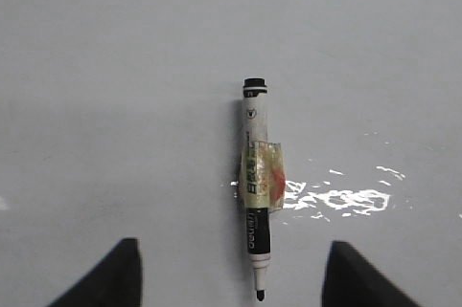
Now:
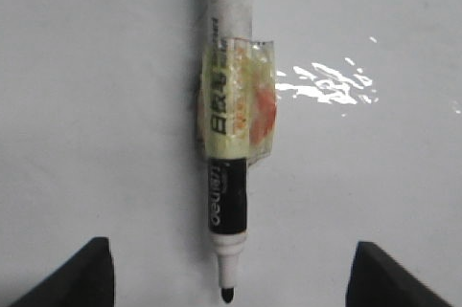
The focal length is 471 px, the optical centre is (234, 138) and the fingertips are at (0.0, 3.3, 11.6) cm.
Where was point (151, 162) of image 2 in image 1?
[211, 216]
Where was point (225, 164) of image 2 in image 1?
[257, 210]
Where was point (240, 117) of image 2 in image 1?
[263, 183]
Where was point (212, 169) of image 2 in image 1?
[249, 214]
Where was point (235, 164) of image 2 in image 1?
[262, 210]
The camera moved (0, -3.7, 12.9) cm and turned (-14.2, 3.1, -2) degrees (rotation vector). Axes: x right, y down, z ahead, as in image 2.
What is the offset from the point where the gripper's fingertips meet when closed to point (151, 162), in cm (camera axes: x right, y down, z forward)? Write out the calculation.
Same point in image 1: (211, 216)
Lens distortion: small
Without the rotation = (211, 216) rotated by (14.2, -3.1, 2) degrees = (185, 97)
Shift in y = 97 - 162 = -65 px
Pixels from centre = 97 - 138 = -41 px
Depth = (focal length * move down - pixels from centre * move ahead) / shift = (471 * (-3.7) - (-41) * 12.9) / (-65) = (-1742.7 - (-528.9)) / (-65) = -1213.8 / (-65) = 18.7 cm
Right of the camera = (x - centre x) * depth / focal length = (151 - 234) * 18.7 / 471 = -3.3 cm
Down from the camera = (y - centre y) * depth / focal length = (162 - 138) * 18.7 / 471 = 1.0 cm
From the fingertips = (right, down, depth) - fingertips = (-3.3, 1.0, 18.7) - (0.0, 3.3, 11.6) = (-3.3, -2.3, 7.1) cm
Would the fingertips close on that exact spot? no
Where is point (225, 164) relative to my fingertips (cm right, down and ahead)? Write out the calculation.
Same point in image 1: (257, 210)
Lens distortion: small
Without the rotation = (257, 210) rotated by (14.2, -3.1, 2) degrees = (231, 93)
Shift in y = 93 - 164 = -71 px
Pixels from centre = 93 - 138 = -45 px
Depth = (focal length * move down - pixels from centre * move ahead) / shift = (471 * (-3.7) - (-45) * 12.9) / (-71) = (-1742.7 - (-580.5)) / (-71) = -1162.2 / (-71) = 16.4 cm
Right of the camera = (x - centre x) * depth / focal length = (225 - 234) * 16.4 / 471 = -0.3 cm
Down from the camera = (y - centre y) * depth / focal length = (164 - 138) * 16.4 / 471 = 0.9 cm
From the fingertips = (right, down, depth) - fingertips = (-0.3, 0.9, 16.4) - (0.0, 3.3, 11.6) = (-0.3, -2.4, 4.8) cm
Would the fingertips close on that exact spot? no
